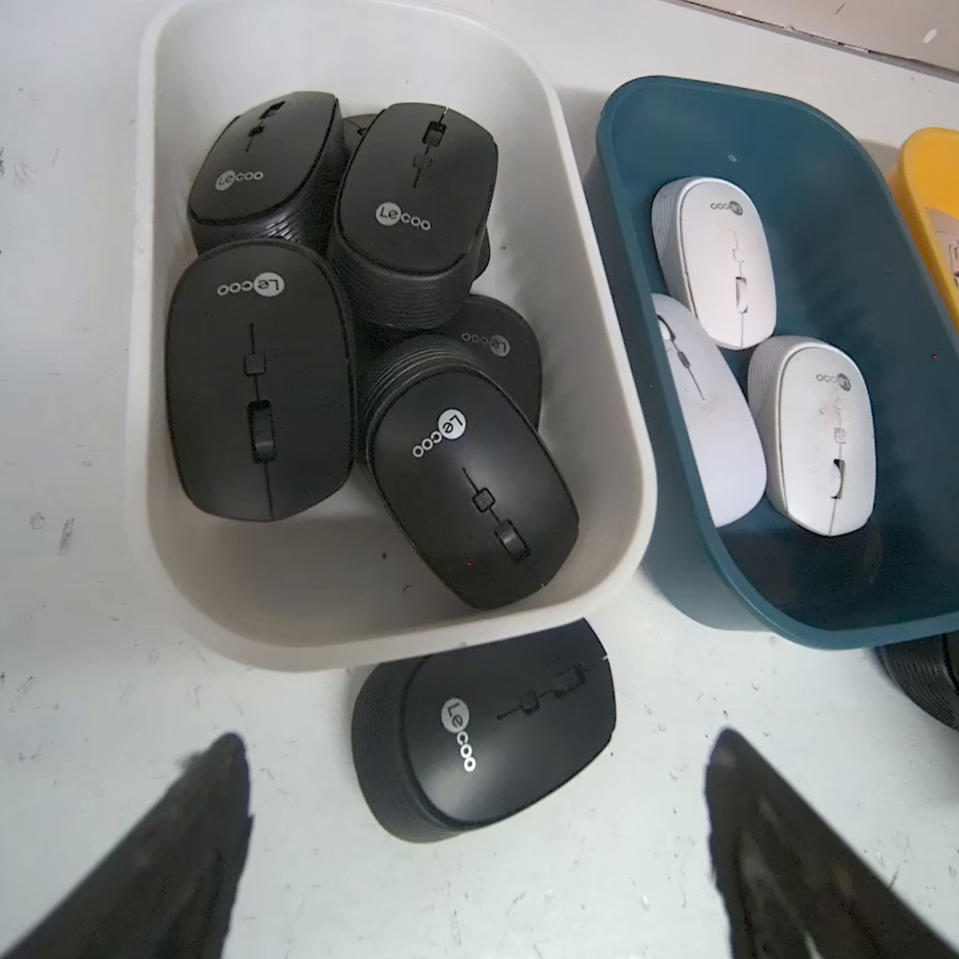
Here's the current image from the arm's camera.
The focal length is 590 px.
1. How long do you think the white mouse @ <707, 224> is in millimeters? A rough figure will do.
88
2. I'm about to grab the white mouse @ <707, 224>. How wide is it in millimeters? A rough figure will do.
58
3. the white mouse @ <707, 224> vs the teal bin, which is further away
white mouse
